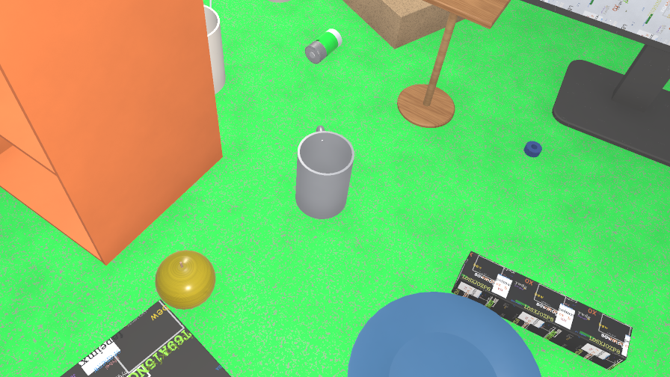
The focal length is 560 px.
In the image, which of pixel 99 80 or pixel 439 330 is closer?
pixel 99 80

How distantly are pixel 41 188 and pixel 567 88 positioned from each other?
825 mm

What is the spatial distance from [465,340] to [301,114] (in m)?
0.415

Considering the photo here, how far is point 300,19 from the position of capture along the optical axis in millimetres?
1010

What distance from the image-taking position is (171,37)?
586 mm

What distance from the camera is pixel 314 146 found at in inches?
29.23

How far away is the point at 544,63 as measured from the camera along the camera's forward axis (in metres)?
0.994

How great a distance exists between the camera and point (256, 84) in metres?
0.906

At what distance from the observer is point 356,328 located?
0.679 m

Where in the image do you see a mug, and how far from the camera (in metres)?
(321, 187), 0.706 metres

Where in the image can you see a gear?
(532, 149)

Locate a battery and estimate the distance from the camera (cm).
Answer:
(323,46), 92.7 cm

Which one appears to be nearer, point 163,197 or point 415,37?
point 163,197

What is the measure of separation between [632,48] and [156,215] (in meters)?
0.893

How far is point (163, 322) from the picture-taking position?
59.6 centimetres

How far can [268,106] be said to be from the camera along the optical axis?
879mm

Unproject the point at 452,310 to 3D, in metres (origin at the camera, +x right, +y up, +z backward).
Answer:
(0.145, -0.150, -0.690)

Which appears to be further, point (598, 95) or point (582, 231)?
point (598, 95)

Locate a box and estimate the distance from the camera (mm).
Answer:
[544,311], 667 mm

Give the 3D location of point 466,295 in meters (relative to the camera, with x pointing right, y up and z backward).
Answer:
(0.166, -0.135, -0.705)

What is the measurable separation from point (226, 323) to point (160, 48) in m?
0.321
